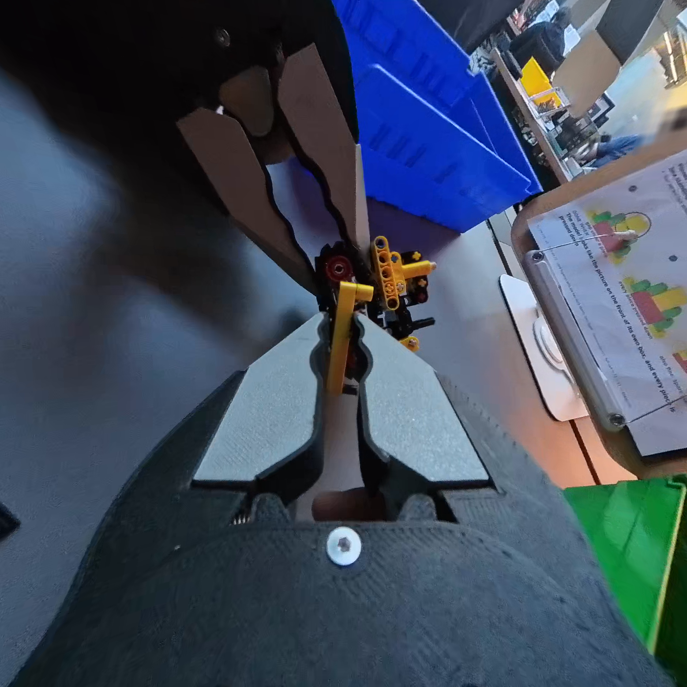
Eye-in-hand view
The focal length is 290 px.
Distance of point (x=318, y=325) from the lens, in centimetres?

The distance between the lens and point (x=318, y=325) is 12.0 cm.

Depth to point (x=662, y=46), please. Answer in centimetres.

Along the camera's viewing axis, point (x=662, y=46) is 426.2 cm out.

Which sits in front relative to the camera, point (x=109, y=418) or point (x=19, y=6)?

Out of point (x=109, y=418) and point (x=19, y=6), closest to the camera is point (x=109, y=418).

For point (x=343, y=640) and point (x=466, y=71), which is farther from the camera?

Comparing how far point (x=343, y=640) and point (x=466, y=71) are from the camera, the farther is point (x=466, y=71).

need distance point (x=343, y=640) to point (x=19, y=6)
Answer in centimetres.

The vector from point (x=343, y=640) to point (x=19, y=6) has a length of 30.3 cm.

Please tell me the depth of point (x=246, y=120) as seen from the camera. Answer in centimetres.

The distance between the lens and point (x=246, y=120) is 15.5 cm.

